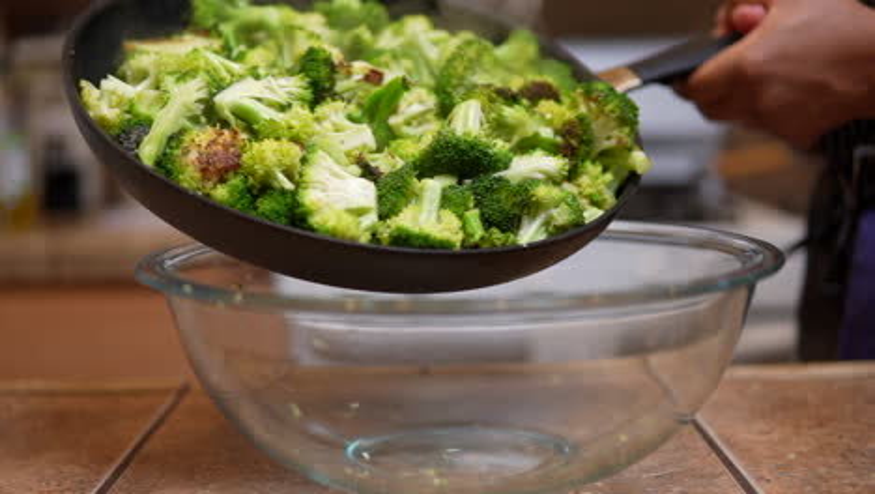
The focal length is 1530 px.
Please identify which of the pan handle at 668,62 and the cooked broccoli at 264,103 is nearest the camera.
Looks like the cooked broccoli.

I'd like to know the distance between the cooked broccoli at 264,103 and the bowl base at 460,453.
Roughly 6.9 inches.

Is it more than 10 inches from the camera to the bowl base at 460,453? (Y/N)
Y.

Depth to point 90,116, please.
It's roughly 25.6 inches from the lens.

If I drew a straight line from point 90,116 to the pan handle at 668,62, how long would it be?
About 12.4 inches, straight-line.

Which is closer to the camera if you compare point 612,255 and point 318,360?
I'd say point 318,360.

